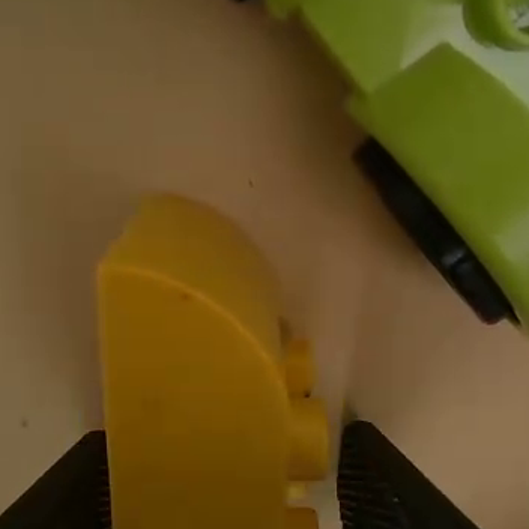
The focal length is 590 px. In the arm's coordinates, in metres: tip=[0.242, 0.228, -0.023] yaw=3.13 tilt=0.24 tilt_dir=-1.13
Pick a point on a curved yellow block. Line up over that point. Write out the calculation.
Curved yellow block: at (208, 438)
Spot straight below the gripper: (229, 460)
Offset right in the picture ≈ 0.001 m
Offset up in the picture ≈ 0.022 m
Picture right, in the arm's axes = (cos(yaw), sin(yaw)) = (cos(3.13), sin(3.13)) = (-1.000, 0.012)
Picture up, in the arm's axes = (-sin(yaw), cos(yaw)) = (-0.012, -1.000)
Move = offset right × picture right + offset up × picture up = 0.001 × (-1.000, 0.012) + 0.022 × (-0.012, -1.000) = (-0.001, -0.022) m
Goal = tip + move = (0.242, 0.228) + (-0.001, -0.022) = (0.241, 0.206) m
Distance to move = √((-0.001)² + (-0.022)²) = 0.022 m
Lined up before the move (within 0.02 m)? 0.022 ≥ 0.02, so no
